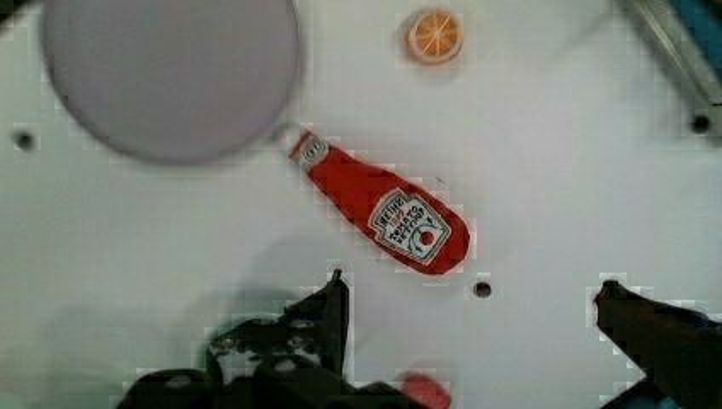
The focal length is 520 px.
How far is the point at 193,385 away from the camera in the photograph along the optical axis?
91 mm

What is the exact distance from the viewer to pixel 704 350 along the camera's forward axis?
124 mm

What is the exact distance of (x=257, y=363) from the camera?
10.2 cm

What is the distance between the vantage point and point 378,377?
47.4 centimetres

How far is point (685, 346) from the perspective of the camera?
130mm

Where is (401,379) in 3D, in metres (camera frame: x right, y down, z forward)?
(0.029, 0.162, 0.474)

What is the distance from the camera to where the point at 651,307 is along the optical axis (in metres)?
0.145

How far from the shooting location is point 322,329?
11.8cm

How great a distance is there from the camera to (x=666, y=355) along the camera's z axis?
138mm

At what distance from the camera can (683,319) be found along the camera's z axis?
0.444ft
